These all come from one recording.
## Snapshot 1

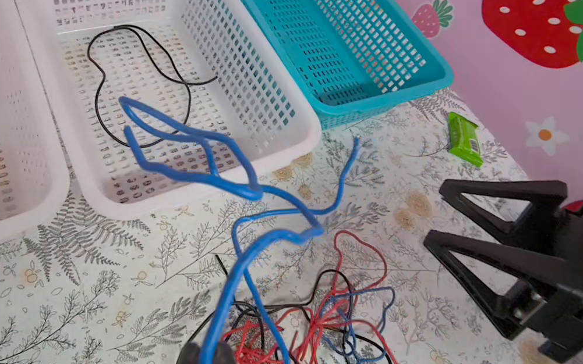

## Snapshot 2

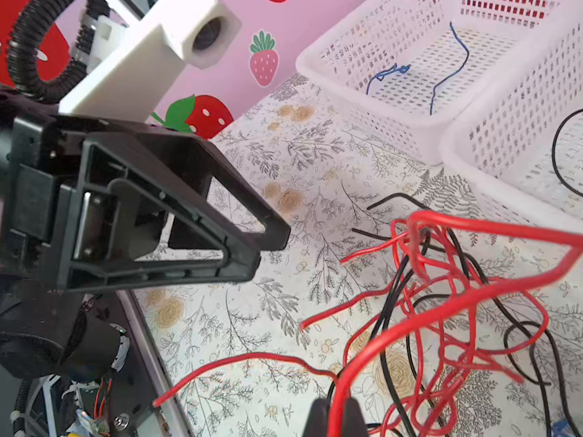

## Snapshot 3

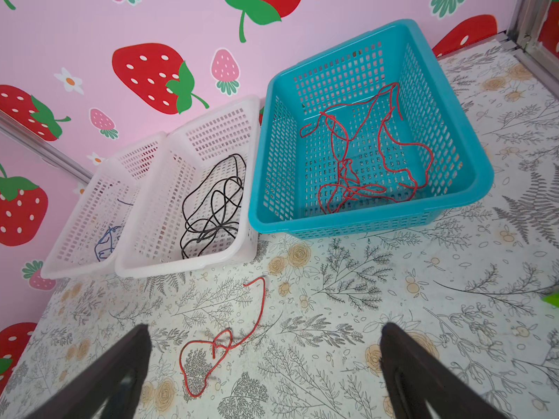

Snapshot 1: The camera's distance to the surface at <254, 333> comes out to 41.3 centimetres.
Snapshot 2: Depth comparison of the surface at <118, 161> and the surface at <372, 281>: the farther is the surface at <372, 281>.
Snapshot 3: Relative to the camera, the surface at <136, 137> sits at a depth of 68.3 centimetres.
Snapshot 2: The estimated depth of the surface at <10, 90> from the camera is 19.4 centimetres.
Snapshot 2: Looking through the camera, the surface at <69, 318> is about 36.8 centimetres away.
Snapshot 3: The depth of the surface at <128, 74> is 53.5 centimetres.
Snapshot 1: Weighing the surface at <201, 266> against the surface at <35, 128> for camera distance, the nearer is the surface at <35, 128>.
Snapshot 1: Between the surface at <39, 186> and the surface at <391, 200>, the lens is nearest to the surface at <39, 186>.
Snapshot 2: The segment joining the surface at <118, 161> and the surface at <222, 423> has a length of 29.6 centimetres.
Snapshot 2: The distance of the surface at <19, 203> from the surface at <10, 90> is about 7.1 centimetres.
